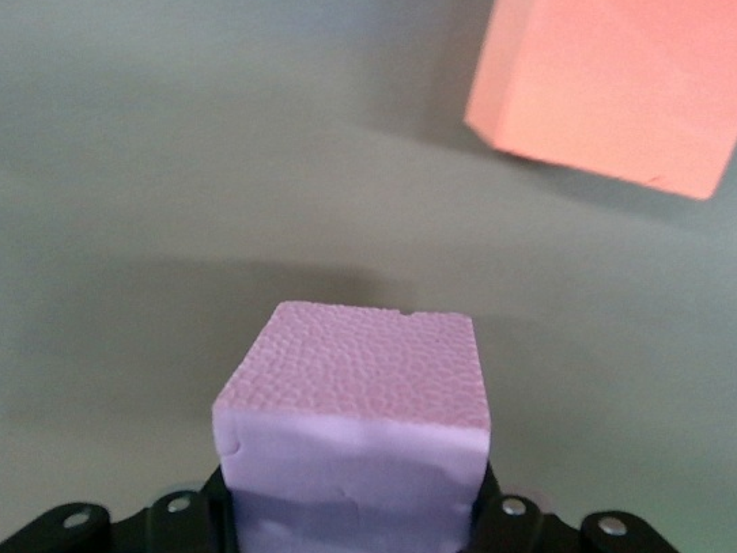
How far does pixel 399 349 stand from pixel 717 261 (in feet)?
0.471

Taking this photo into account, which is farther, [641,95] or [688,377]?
[688,377]

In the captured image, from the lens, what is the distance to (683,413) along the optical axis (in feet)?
0.730

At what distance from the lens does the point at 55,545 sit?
0.101 meters

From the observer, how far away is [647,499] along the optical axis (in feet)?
0.794

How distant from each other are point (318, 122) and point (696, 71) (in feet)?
0.377

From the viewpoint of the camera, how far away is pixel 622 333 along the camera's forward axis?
0.687ft

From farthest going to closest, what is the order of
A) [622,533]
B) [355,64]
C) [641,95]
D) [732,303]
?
[732,303] > [355,64] > [641,95] > [622,533]

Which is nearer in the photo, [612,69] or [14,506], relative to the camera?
[612,69]

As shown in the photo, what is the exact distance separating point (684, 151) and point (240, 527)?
0.143 meters

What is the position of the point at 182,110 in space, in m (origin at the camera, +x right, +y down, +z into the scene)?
(-0.064, -0.058, 0.186)

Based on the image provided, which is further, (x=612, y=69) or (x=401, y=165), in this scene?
(x=401, y=165)

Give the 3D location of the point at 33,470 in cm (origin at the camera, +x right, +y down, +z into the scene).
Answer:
(-15.6, 9.1, 25.3)

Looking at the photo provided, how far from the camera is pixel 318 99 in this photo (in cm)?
18.1

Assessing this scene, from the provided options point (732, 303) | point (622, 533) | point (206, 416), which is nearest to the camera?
point (622, 533)

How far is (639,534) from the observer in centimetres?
10.1

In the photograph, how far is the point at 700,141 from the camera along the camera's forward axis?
0.409ft

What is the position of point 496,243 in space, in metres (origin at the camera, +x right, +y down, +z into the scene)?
(0.049, -0.012, 0.198)

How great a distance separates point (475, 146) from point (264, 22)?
8.2cm

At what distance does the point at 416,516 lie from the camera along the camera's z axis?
0.114 metres

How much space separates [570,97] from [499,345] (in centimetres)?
11.6

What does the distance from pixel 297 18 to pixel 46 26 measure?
83 mm

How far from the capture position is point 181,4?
0.566 ft
